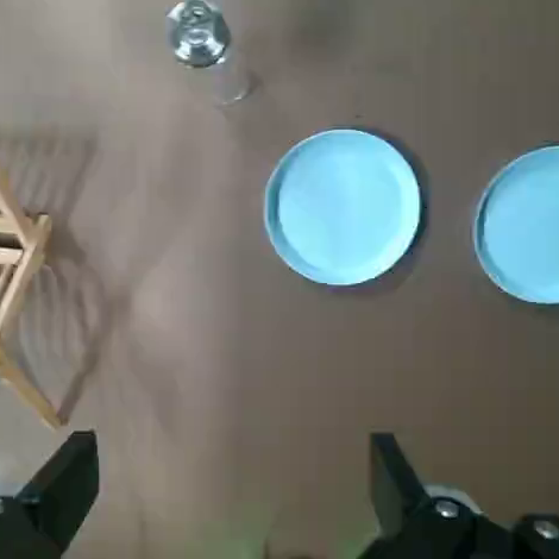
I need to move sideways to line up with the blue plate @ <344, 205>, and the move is eleven centimetres right.
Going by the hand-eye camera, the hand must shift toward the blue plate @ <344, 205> up.
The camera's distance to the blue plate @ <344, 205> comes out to fifty-seven centimetres.
